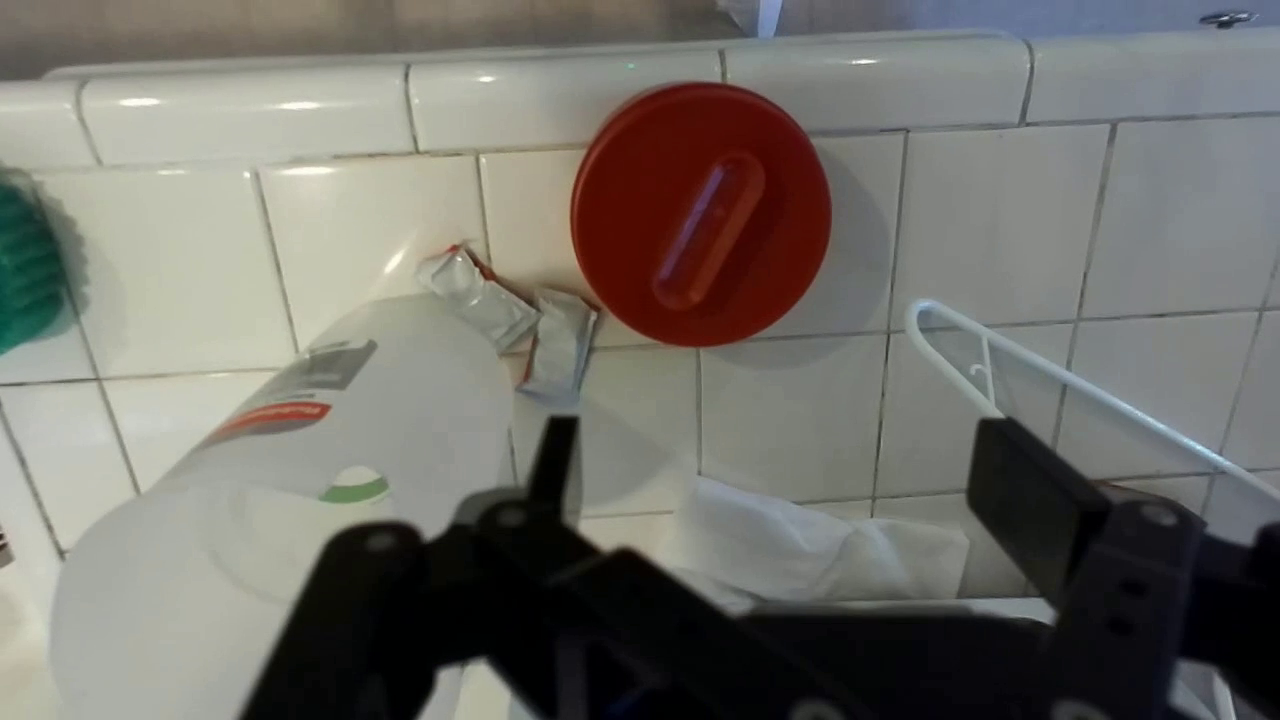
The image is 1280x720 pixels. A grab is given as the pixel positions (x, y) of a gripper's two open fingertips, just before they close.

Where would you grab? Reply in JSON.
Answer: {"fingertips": [[903, 268], [930, 370]]}

